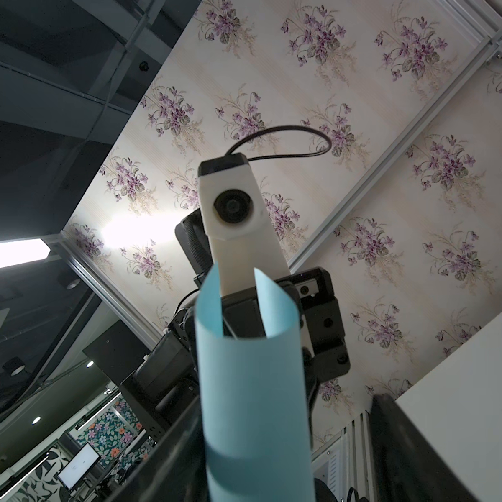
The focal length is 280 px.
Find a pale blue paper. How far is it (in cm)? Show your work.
Location: (242, 480)
Endpoints: (200, 389), (304, 380)
Size in pixels = √((304 − 200)² + (389 − 380)²) = 104 px
Real size ≈ 2.8 cm
Distance from the camera = focal length × real size ÷ size in pixels = 280 × 2.8 ÷ 104 = 7.5 cm
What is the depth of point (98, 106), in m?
2.315
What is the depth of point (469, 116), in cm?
59.5
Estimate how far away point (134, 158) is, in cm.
74.4
